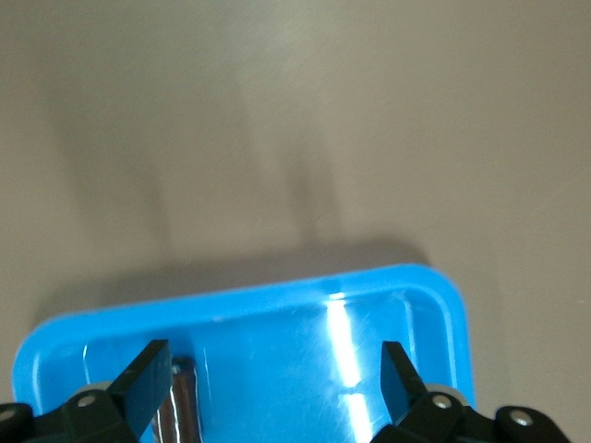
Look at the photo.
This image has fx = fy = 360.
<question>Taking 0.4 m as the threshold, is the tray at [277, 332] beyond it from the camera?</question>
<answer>no</answer>
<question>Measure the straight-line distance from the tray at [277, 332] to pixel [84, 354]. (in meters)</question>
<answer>0.124 m</answer>
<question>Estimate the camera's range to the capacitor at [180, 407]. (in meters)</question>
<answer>0.210 m</answer>
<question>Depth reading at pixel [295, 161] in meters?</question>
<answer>0.230 m</answer>
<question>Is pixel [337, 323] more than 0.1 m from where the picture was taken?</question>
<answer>yes</answer>
